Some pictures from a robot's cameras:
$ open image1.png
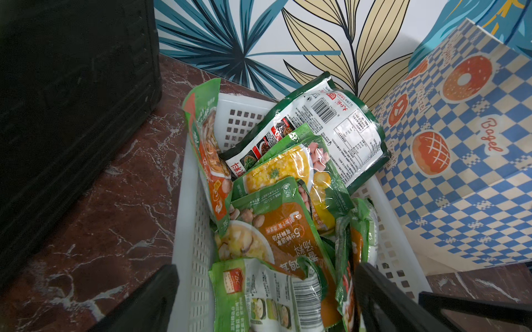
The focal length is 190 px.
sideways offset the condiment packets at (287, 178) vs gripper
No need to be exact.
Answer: 3cm right.
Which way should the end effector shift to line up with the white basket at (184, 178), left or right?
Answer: Left.
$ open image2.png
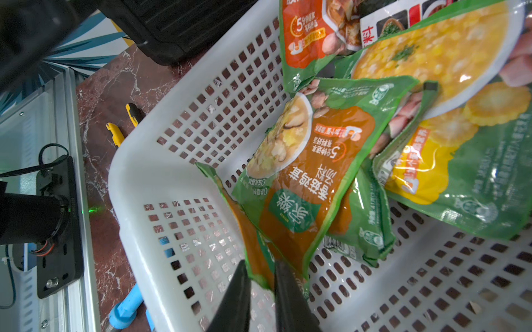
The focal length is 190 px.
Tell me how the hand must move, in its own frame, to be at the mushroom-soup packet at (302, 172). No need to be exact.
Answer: 3cm right, 1cm up and 7cm forward.
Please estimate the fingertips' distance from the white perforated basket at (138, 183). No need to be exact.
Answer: 13cm.
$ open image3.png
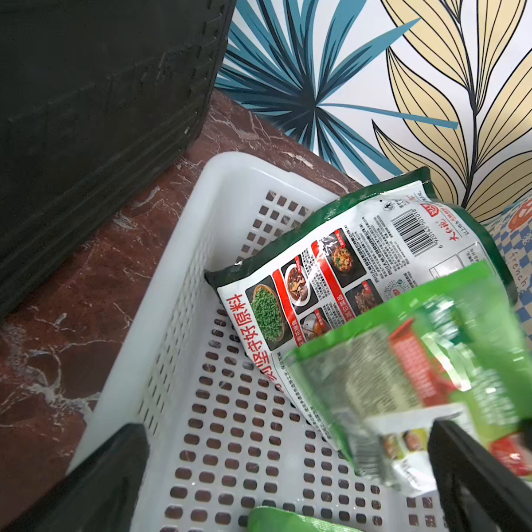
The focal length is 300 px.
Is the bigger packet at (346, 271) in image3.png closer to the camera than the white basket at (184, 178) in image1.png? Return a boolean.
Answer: False
